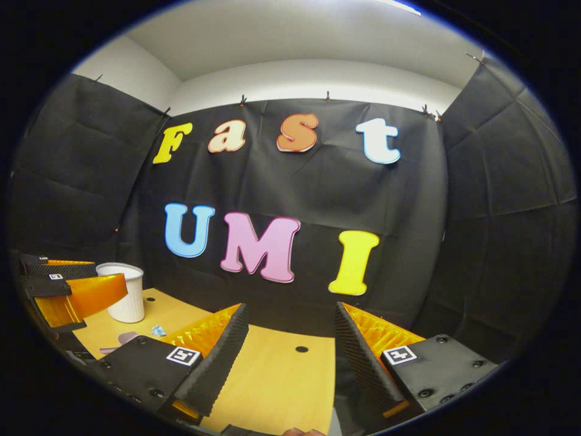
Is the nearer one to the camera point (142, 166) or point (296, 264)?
point (296, 264)

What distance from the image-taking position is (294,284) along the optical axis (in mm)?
840

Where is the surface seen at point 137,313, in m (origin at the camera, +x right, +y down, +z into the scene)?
(-0.644, 0.447, 0.519)

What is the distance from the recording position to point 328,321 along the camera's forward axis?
30.13 inches

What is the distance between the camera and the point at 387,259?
750mm

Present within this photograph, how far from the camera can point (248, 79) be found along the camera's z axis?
4.346 feet

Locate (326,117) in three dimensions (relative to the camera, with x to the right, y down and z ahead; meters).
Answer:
(0.211, -0.664, 0.979)

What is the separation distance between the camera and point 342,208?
85.1 centimetres

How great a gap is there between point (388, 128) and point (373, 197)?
0.492 m

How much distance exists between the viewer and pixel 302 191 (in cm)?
91.7

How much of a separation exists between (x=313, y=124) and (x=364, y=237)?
0.751 metres

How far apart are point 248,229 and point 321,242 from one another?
1.200ft

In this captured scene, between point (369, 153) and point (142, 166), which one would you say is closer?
point (369, 153)

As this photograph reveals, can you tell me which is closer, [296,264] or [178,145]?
[296,264]

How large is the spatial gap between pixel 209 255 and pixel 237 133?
861mm

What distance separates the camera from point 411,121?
0.844 meters

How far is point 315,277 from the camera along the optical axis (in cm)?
82.0

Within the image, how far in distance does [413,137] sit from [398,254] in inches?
28.34

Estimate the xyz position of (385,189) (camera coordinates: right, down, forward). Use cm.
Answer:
(44.0, -15.4, 81.6)

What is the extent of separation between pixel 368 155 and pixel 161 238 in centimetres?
139.9

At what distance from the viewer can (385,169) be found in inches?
32.77
